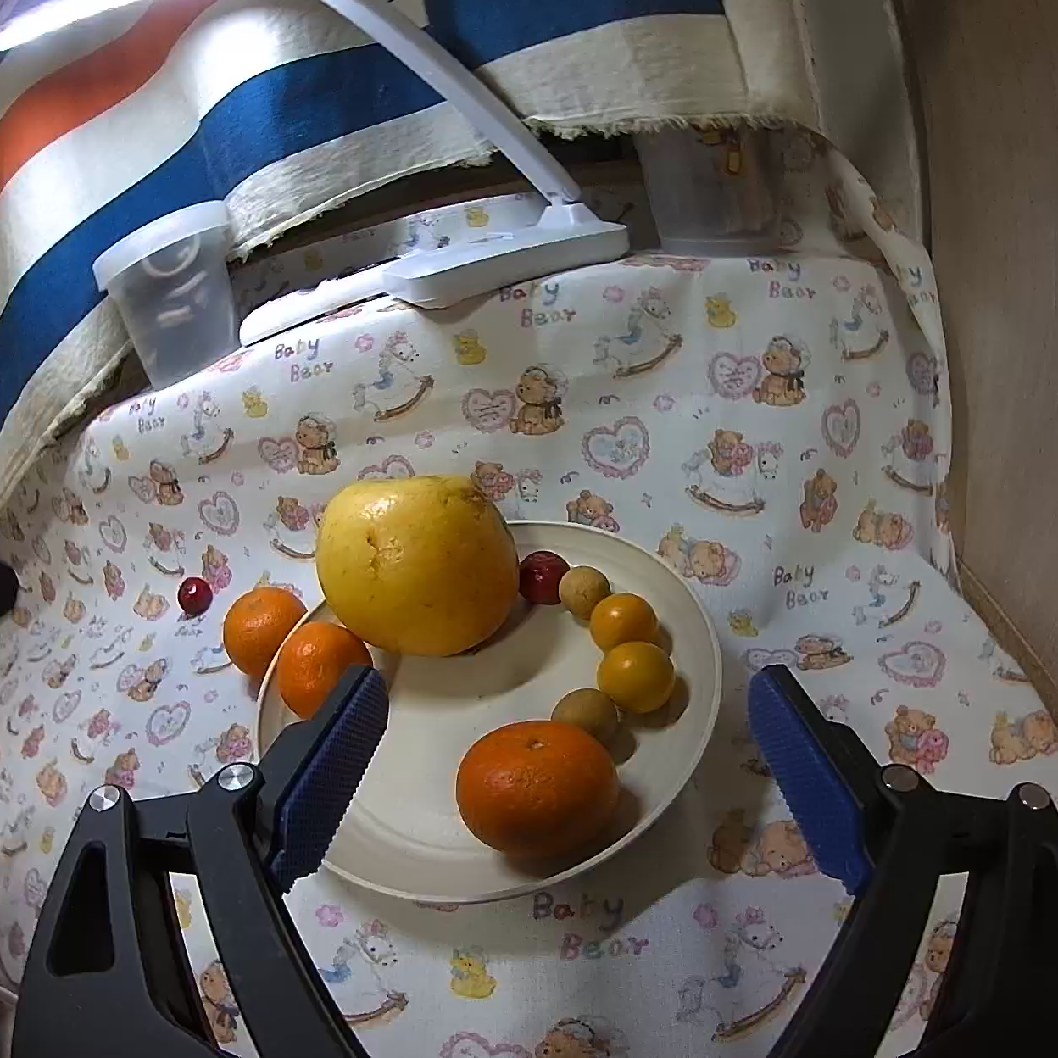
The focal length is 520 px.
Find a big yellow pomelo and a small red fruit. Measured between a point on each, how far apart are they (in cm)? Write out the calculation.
Big yellow pomelo: at (415, 562), depth ≈ 19.0 cm
Small red fruit: at (537, 577), depth ≈ 24.8 cm
Gap in the image plane ≈ 4.4 cm
Depth gap = 24.8 - 19.0 = 5.8 cm
Distance = √(gap in the image plane² + depth gap²) = √(4.4² + 5.8²) = 7.3 cm
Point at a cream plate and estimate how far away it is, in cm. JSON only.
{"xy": [401, 841], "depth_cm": 15.8}
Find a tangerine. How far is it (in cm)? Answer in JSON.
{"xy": [537, 787], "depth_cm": 13.4}
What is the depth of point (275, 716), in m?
0.191
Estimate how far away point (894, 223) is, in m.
0.211
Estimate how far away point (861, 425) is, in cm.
26.2
